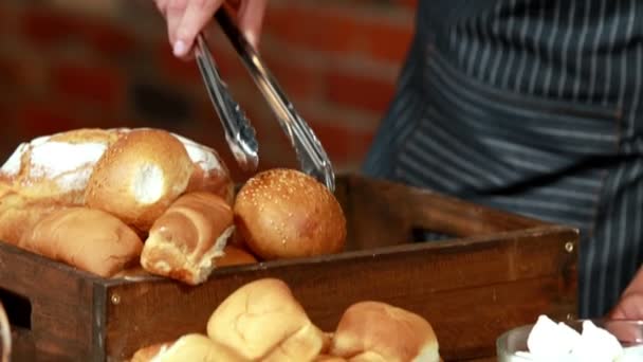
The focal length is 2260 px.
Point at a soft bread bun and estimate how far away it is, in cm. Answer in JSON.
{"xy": [85, 240], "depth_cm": 181.2}
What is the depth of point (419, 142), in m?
2.527
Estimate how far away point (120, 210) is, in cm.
185.9
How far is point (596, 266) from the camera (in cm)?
239.1
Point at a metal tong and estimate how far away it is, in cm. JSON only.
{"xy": [280, 106], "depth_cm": 206.9}
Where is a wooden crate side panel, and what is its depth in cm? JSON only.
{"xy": [416, 211], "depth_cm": 217.3}
